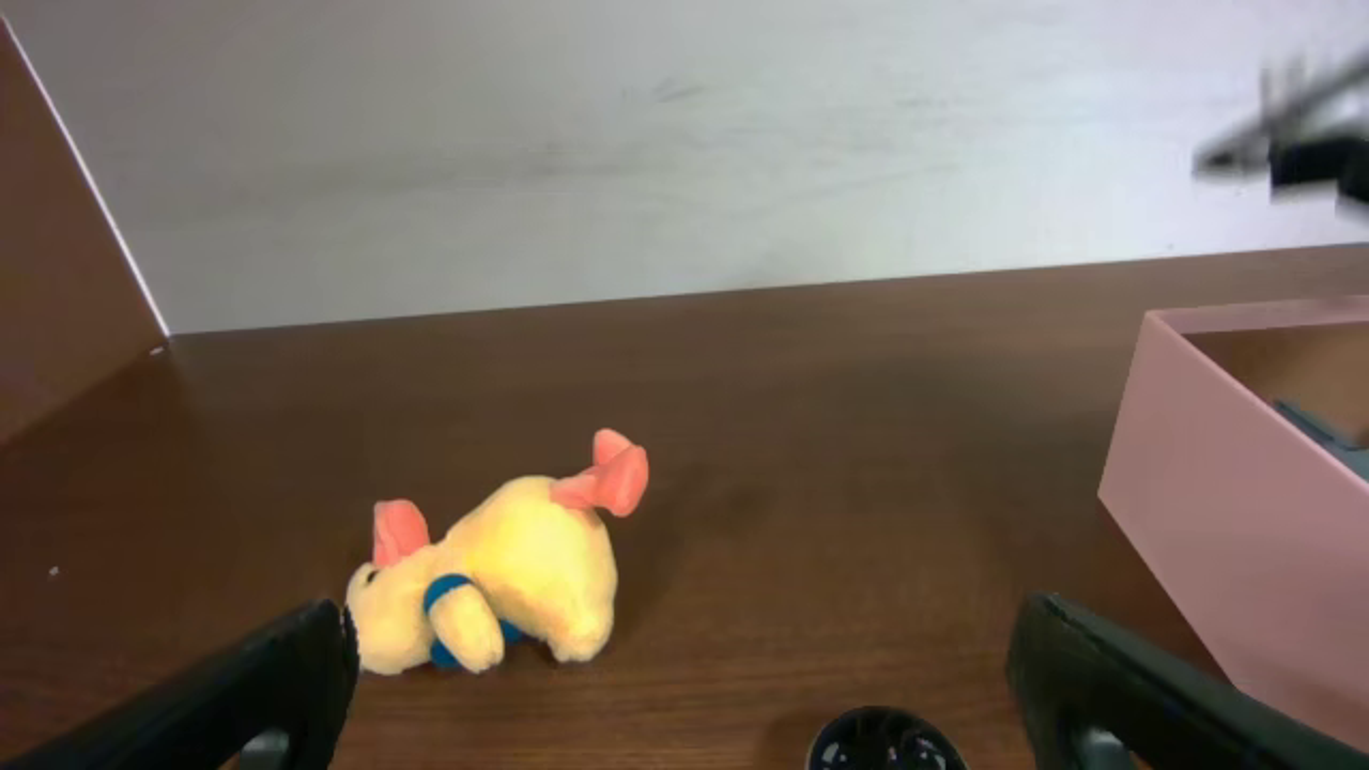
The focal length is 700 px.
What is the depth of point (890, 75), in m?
0.528
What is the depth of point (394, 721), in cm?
27.8
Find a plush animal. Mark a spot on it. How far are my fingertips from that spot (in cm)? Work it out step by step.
Where the fingertips would meet: at (681, 632), depth ≈ 9.5 cm
Plush animal: at (516, 578), depth ≈ 28.3 cm
Forward = object depth − fingertip depth = 28.3 − 9.5 = 18.8 cm
Right of the fingertips ≈ -6.9 cm
Down from the fingertips ≈ 4.4 cm
Distance = √(forward² + right² + down²) = √(18.8² + (-6.9)² + 4.4²) = 20.5 cm
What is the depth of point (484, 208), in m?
0.591
